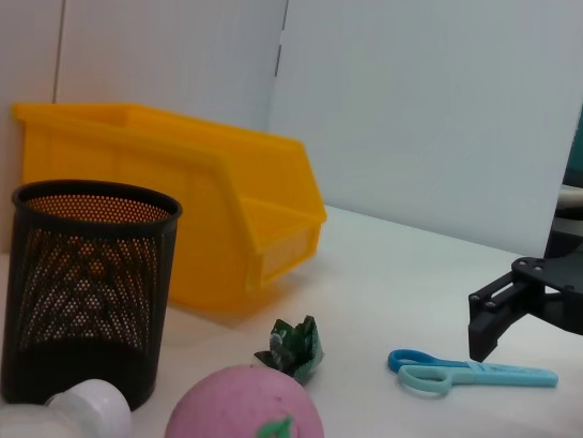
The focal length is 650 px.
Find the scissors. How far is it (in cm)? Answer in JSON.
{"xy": [424, 373], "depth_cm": 43.0}
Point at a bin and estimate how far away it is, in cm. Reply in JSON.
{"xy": [262, 165], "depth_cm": 57.3}
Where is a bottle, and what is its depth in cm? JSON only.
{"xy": [91, 410], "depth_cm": 26.1}
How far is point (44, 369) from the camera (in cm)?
31.8
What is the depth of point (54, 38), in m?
0.520
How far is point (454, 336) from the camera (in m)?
0.518
